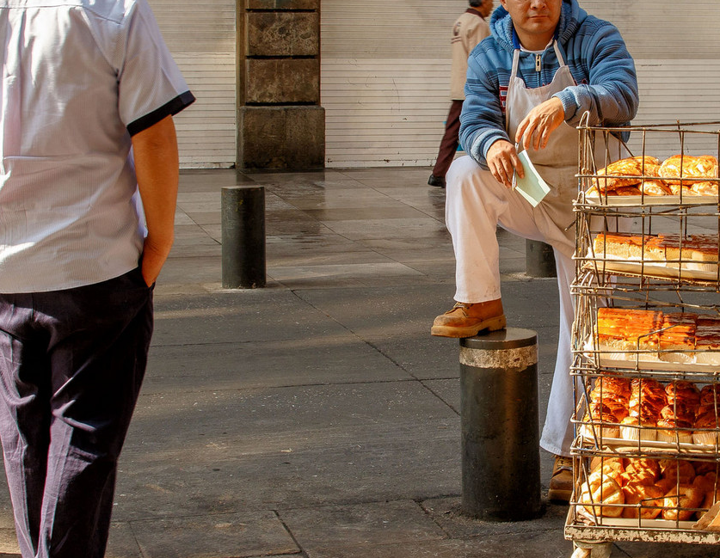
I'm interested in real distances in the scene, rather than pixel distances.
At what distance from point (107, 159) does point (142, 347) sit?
51 cm

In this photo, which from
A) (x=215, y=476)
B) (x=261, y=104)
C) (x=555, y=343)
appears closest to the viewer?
(x=215, y=476)

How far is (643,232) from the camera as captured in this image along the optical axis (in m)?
3.90

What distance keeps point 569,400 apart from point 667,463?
0.79 meters

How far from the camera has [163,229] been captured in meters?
3.44

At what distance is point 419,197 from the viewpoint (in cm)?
1404

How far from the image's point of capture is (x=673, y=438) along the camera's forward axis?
12.8 feet

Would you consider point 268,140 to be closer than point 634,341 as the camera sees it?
No

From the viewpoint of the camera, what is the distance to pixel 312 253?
10509mm

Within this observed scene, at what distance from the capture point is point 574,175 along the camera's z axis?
4.14 m

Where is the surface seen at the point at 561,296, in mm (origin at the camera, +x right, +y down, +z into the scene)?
(732, 63, 4793)

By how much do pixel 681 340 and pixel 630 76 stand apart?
3.32 feet

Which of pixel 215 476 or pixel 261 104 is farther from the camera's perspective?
pixel 261 104

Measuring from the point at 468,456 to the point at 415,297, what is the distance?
4.16 meters

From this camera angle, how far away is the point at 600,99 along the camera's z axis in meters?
4.21

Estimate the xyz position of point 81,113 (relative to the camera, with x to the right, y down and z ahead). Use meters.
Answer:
(-0.68, -0.41, 3.30)

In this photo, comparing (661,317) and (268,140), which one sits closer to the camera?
(661,317)

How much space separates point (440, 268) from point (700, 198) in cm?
604

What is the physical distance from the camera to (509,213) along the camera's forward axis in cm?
448

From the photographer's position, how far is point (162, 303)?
28.0ft

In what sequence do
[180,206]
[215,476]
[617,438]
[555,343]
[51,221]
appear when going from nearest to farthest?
[51,221], [617,438], [215,476], [555,343], [180,206]

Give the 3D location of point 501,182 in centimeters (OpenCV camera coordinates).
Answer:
(46, -31, 428)

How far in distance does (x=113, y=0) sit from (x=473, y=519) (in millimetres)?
2181
